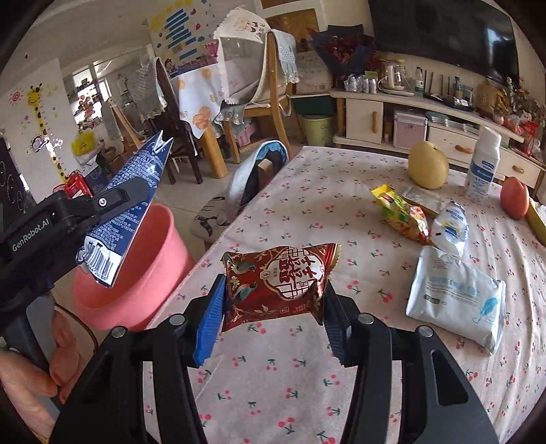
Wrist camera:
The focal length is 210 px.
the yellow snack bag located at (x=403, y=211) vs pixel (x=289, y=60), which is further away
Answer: pixel (x=289, y=60)
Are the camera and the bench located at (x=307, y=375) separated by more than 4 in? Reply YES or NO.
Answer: YES
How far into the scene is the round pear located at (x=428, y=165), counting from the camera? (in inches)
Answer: around 10.3 in
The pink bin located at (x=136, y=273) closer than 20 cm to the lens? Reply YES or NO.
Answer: NO
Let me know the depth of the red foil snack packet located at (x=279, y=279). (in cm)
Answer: around 10.3 cm
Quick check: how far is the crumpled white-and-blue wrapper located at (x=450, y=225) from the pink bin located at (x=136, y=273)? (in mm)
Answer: around 539 mm
